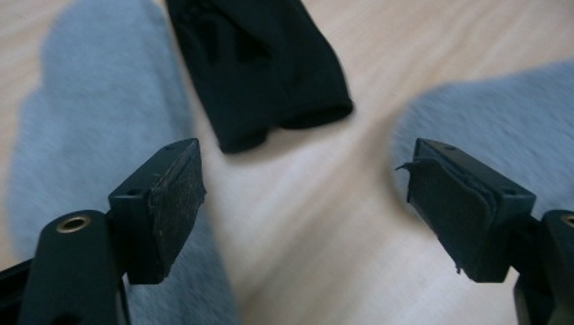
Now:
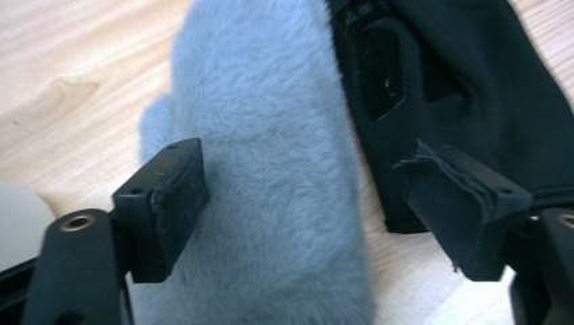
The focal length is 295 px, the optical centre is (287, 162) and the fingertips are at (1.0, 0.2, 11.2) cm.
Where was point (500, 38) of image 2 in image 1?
[290, 20]
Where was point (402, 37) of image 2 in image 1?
[221, 24]
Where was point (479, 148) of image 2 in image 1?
[276, 85]
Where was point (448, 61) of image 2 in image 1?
[254, 36]
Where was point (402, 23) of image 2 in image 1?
[222, 16]
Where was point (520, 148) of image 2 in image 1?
[301, 81]
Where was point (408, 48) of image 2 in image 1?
[225, 30]
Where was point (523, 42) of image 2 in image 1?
[307, 21]
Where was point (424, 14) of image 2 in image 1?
[236, 8]
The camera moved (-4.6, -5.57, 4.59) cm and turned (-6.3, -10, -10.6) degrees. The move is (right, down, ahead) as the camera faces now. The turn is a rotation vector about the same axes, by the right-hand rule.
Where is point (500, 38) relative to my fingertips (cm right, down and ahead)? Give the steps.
Match in image 1: (290, 20)
Lens distortion: small
Corrected for the turn = (290, 20) rotated by (6.3, 10, 10.6) degrees = (376, -18)
Disparity in x = 376 − 500 = -124 px
Pixels from centre = 376 − 287 = 89 px
Depth = (focal length × move right − pixels from centre × move ahead) ÷ disparity = (295 × (-4.6) − 89 × 4.59) ÷ (-124) = (-1357 − 408.51) ÷ (-124) = -1765.51 ÷ (-124) = 14.2 cm
Right of the camera ≈ 10.4 cm
Down from the camera ≈ -6.1 cm
Offset = (right, down, depth) − fingertips = (10.4, -6.1, 14.2) − (1.0, 0.2, 11.2) = (9.4, -6.3, 3.0) cm
Would closing now pinch that exact spot? no
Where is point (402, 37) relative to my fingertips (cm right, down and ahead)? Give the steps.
Match in image 1: (221, 24)
Lens distortion: small
Corrected for the turn = (221, 24) rotated by (6.3, 10, 10.6) degrees = (301, -21)
Disparity in x = 301 − 402 = -101 px
Pixels from centre = 301 − 287 = 14 px
Depth = (focal length × move right − pixels from centre × move ahead) ÷ disparity = (295 × (-4.6) − 14 × 4.59) ÷ (-101) = (-1357 − 64.26) ÷ (-101) = -1421.26 ÷ (-101) = 14.1 cm
Right of the camera ≈ 5.6 cm
Down from the camera ≈ -6.1 cm
Offset = (right, down, depth) − fingertips = (5.6, -6.1, 14.1) − (1.0, 0.2, 11.2) = (4.6, -6.3, 2.9) cm
Would closing now pinch that exact spot? no
